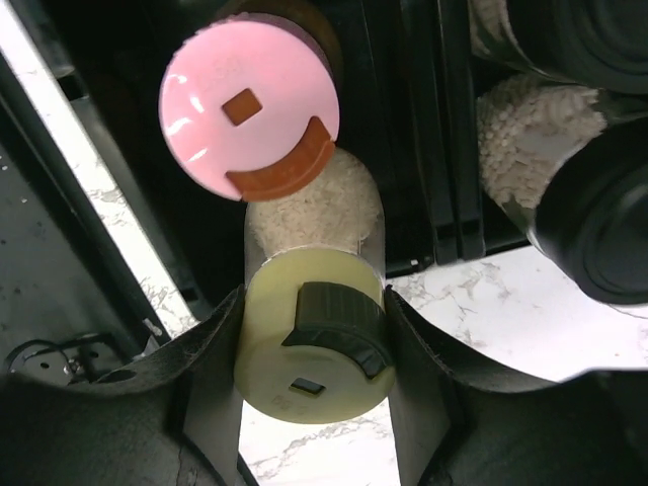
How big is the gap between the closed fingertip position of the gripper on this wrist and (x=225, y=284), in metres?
0.068

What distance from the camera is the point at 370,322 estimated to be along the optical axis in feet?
0.363

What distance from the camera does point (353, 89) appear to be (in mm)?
202

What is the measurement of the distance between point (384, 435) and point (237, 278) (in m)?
0.228

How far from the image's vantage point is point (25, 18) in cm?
11.4

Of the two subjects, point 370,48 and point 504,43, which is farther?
point 370,48

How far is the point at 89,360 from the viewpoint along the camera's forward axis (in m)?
0.293

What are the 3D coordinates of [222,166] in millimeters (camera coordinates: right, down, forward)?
(-27, -21, 108)

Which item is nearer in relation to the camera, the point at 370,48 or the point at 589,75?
the point at 589,75

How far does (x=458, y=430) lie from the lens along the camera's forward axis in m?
0.063

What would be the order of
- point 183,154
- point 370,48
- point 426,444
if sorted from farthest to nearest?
point 370,48
point 183,154
point 426,444

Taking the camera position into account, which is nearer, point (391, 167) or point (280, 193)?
point (280, 193)

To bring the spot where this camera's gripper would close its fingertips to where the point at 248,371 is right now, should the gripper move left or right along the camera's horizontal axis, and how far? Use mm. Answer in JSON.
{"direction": "left", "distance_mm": 19}

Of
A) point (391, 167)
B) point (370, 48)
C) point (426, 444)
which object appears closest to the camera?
point (426, 444)

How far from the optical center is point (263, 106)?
100 millimetres

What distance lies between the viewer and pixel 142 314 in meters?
0.295

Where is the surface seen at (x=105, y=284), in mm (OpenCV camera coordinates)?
(-147, 27, 268)

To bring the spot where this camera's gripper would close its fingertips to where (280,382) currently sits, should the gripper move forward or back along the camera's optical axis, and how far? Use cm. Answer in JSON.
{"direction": "back", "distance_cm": 3.6}

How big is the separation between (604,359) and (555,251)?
0.244 m

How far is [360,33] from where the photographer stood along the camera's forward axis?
0.189 m

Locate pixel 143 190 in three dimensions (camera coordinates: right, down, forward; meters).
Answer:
(-0.067, -0.020, 0.147)

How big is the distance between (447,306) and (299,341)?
7.89 inches

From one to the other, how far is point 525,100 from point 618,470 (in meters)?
0.168

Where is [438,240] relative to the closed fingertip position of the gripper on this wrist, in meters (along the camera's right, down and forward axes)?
(0.049, -0.022, 0.012)

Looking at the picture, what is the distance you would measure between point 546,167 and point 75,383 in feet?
1.107

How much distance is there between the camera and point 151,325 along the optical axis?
303mm

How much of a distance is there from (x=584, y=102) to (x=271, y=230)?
124 mm
